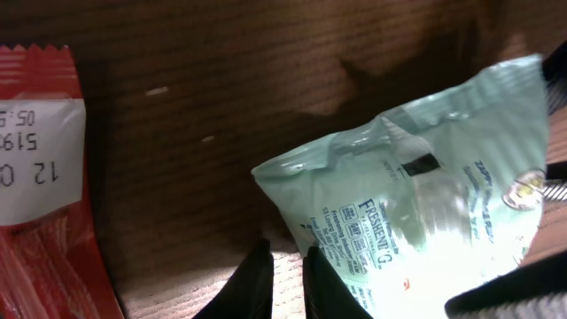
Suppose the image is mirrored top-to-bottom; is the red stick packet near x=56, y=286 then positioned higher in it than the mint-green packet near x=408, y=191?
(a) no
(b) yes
b
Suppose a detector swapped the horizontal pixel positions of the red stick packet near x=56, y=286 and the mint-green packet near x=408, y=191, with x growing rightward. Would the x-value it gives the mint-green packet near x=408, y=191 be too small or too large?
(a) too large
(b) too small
b
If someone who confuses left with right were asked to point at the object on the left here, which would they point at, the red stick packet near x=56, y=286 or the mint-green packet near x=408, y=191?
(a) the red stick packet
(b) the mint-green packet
b
